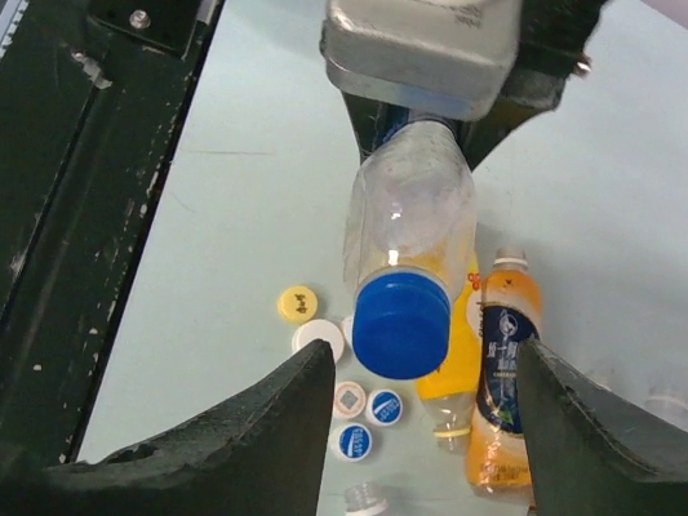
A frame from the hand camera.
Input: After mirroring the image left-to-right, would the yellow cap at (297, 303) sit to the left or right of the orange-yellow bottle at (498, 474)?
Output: right
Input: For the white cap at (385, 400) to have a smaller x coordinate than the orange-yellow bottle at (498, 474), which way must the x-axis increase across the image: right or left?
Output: right
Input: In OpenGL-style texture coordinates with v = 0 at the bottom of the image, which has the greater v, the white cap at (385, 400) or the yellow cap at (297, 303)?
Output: the yellow cap
